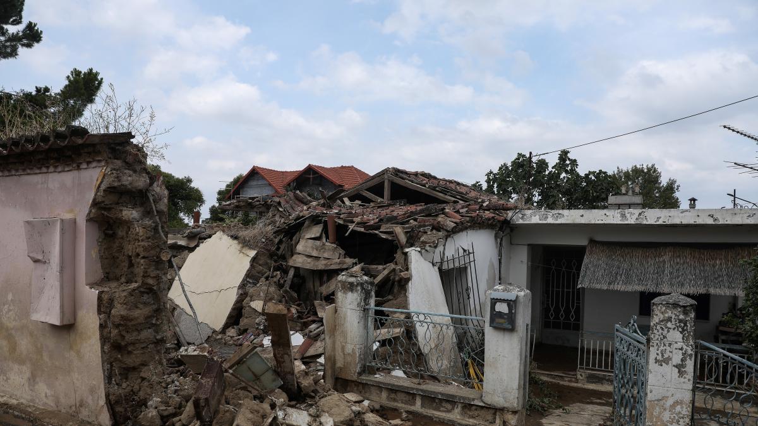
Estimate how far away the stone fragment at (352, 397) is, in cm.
632.0
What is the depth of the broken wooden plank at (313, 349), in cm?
770.3
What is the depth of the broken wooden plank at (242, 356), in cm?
572.3
